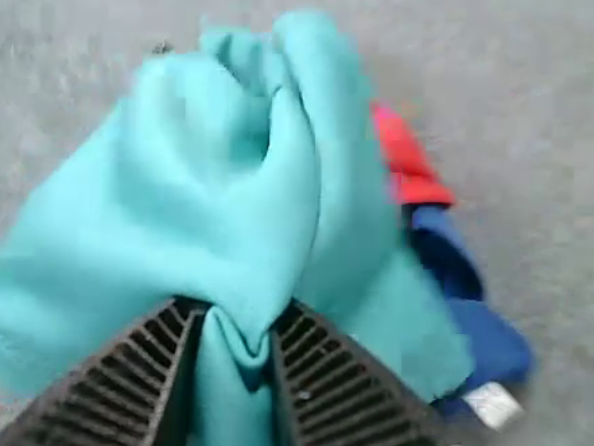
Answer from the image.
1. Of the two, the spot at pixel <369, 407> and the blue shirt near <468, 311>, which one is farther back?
Between the spot at pixel <369, 407> and the blue shirt near <468, 311>, the greater distance from the camera belongs to the blue shirt near <468, 311>.
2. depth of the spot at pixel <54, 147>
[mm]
From where the picture was taken, the spot at pixel <54, 147> is about 363 mm away.
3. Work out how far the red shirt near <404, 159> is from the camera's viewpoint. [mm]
The depth of the red shirt near <404, 159> is 290 mm.
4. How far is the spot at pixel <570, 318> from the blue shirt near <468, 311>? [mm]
The real-world distance between the spot at pixel <570, 318> and the blue shirt near <468, 311> is approximately 77 mm.
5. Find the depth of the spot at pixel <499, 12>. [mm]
The distance from the camera to the spot at pixel <499, 12> is 357 mm.
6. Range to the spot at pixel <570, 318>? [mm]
The spot at pixel <570, 318> is at a depth of 321 mm.
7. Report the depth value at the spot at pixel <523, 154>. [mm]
Judging by eye, the spot at pixel <523, 154> is 340 mm from the camera.
